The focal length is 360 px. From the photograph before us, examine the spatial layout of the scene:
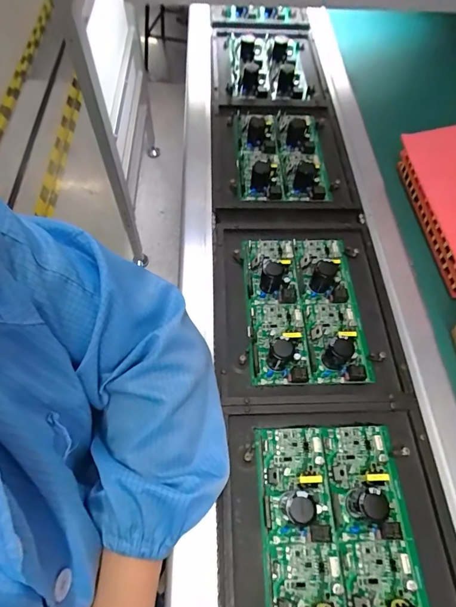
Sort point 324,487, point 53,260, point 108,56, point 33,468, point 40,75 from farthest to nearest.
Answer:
point 40,75 > point 108,56 > point 324,487 > point 53,260 > point 33,468

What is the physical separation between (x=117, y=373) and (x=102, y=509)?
0.124 metres

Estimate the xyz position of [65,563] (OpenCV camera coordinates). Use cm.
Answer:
(-12.5, 20.0, 27.8)

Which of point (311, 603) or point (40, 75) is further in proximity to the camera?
point (40, 75)

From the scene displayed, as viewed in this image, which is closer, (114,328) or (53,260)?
(53,260)

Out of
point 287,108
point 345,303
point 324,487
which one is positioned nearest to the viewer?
point 324,487

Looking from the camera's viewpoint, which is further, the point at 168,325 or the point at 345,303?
the point at 345,303

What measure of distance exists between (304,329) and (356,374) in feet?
0.274

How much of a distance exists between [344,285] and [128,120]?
3.302 feet

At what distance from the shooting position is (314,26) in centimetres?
77.8

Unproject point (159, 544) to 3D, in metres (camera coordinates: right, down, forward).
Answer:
(-0.061, 0.214, 0.320)

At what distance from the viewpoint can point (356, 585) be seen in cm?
34.4

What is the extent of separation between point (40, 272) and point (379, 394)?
383 mm

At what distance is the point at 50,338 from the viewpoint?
0.273m

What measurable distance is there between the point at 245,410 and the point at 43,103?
2.004 metres

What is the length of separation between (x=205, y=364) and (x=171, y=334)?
0.056 metres

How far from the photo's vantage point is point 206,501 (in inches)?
13.09

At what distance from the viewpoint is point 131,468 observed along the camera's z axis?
0.324 meters

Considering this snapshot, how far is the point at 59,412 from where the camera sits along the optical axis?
290mm

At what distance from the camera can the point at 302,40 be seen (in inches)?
30.47

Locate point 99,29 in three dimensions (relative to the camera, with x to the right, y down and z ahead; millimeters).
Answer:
(-372, -797, 1052)

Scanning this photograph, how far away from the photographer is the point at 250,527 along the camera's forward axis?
14.25 inches

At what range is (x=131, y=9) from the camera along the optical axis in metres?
1.152
